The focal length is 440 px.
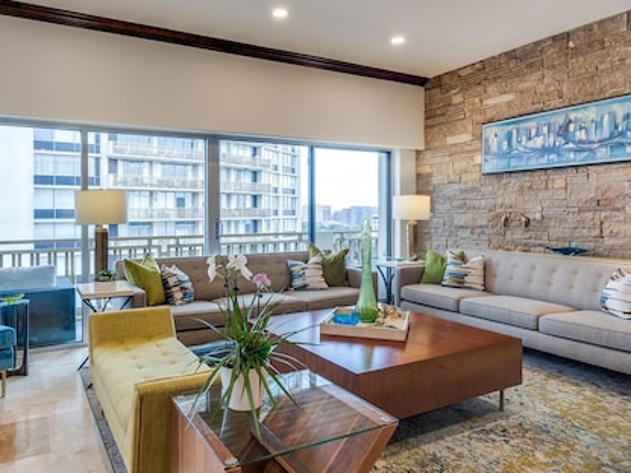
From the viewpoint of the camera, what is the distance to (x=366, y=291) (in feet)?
9.64

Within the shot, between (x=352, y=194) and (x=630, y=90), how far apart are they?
287 cm

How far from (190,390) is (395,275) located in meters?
3.48

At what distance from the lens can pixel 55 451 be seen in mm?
2170

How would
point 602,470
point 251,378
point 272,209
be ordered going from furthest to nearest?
1. point 272,209
2. point 602,470
3. point 251,378

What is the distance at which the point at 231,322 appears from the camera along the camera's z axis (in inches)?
61.7

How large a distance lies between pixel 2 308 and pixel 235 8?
3031mm

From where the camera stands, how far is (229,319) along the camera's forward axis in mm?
1590

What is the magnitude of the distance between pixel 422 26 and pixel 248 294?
2.96m

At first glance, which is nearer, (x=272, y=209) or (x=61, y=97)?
(x=61, y=97)

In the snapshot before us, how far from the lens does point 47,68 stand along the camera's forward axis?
11.2 ft

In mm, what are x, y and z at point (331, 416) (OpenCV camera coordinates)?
(44, 610, 1562)

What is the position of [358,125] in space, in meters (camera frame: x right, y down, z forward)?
(0.48, -1.32, 5.27)

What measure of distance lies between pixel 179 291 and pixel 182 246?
1051 millimetres

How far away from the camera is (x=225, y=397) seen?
1.53 metres

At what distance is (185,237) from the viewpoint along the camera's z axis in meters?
4.58

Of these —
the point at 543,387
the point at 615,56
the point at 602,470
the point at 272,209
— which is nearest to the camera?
the point at 602,470

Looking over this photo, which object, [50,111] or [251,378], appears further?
[50,111]

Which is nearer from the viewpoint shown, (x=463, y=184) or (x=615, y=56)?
(x=615, y=56)

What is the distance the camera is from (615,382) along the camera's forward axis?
3449 mm

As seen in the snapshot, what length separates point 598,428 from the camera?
2.74 meters

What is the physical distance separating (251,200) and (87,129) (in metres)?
1.86

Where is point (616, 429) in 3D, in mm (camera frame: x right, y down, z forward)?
(1626, 1054, 2730)
